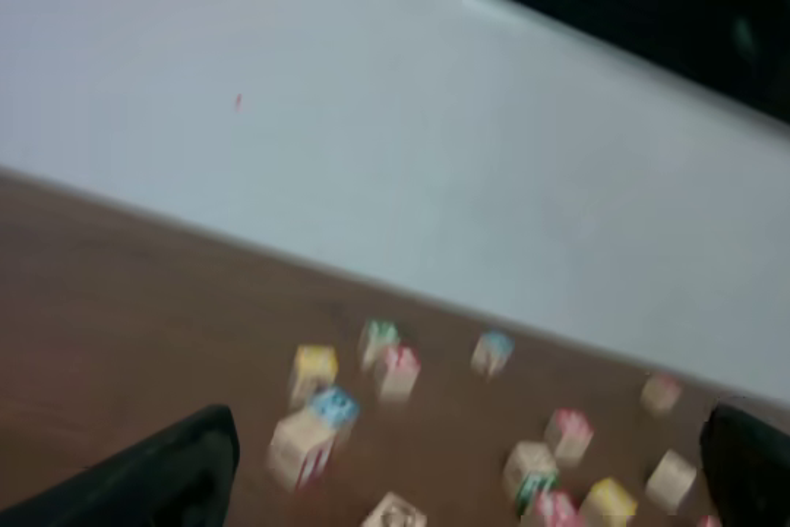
the plain cube near 675,473 left/right from fingers (m): right: 0.19
remaining stroke from the jaw tips to the plain cube near 675,473 (m): 0.23
tool-frame up/down offset to the plain cube near 675,473 (m): down: 0.29
